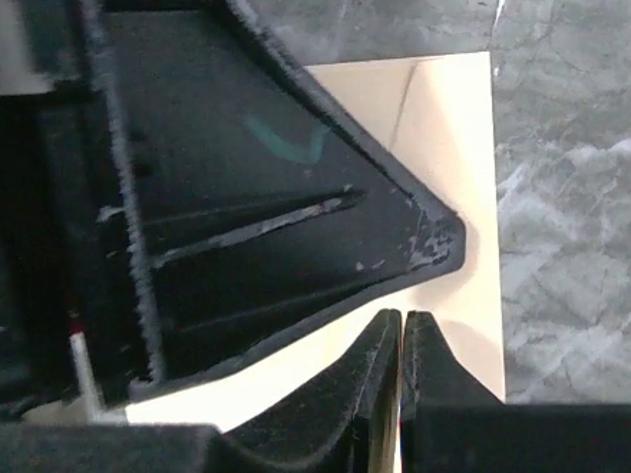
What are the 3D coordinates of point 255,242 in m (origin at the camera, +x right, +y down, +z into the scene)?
(-0.010, 0.001, 0.119)

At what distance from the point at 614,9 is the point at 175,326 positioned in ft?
0.388

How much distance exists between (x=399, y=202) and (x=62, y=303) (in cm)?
6.8

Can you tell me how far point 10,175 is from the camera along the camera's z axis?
8.5 centimetres

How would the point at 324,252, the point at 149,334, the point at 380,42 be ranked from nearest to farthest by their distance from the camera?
1. the point at 149,334
2. the point at 324,252
3. the point at 380,42

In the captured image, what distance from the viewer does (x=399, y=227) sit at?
13.6 cm

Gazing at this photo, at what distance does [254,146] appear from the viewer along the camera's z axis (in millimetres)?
115

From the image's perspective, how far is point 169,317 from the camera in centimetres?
11.3

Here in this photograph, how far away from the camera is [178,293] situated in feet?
0.373

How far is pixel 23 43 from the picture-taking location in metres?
0.076

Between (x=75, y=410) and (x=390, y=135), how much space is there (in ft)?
0.324

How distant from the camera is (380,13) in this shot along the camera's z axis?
0.151m

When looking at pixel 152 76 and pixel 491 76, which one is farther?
pixel 491 76

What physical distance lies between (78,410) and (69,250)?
22 mm

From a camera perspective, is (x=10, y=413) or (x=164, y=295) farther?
(x=164, y=295)

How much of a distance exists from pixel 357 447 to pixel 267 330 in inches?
1.91

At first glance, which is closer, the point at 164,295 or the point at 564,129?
the point at 164,295

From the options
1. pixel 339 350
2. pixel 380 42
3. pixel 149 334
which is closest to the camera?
pixel 149 334

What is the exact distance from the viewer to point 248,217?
115 millimetres

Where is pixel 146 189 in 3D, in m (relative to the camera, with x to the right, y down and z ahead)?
(-0.027, -0.008, 0.109)

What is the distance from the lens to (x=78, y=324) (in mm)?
97

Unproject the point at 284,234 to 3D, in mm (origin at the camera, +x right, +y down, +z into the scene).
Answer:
(-5, 0, 122)
